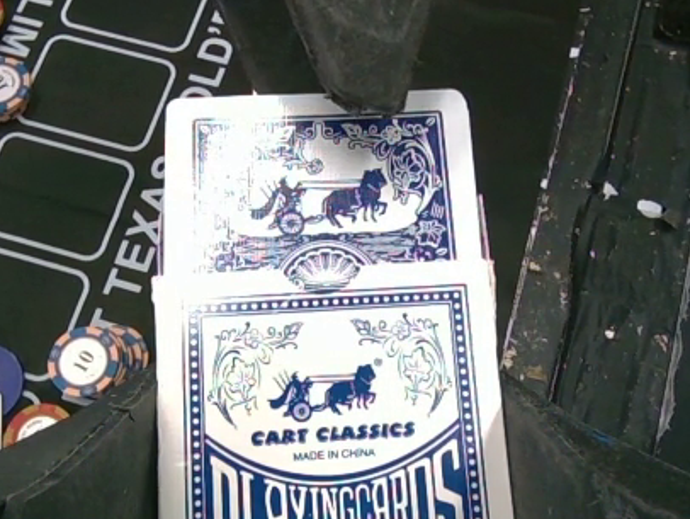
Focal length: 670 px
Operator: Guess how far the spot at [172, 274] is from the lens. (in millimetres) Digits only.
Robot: 129
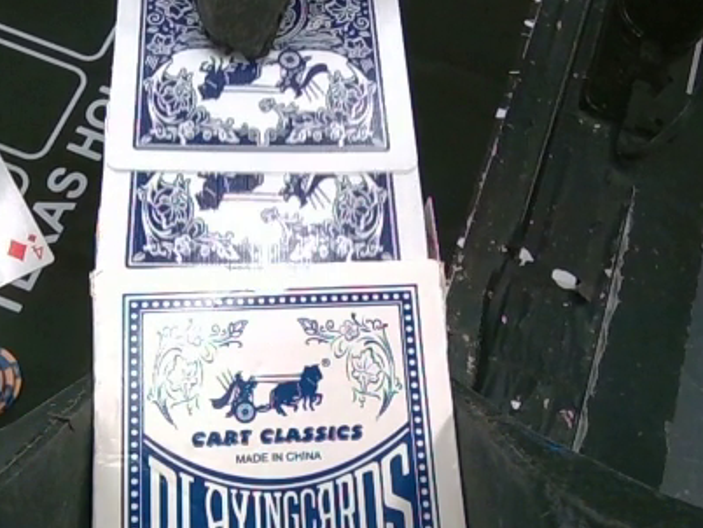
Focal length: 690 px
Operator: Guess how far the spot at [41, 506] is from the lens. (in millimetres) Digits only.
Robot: 87
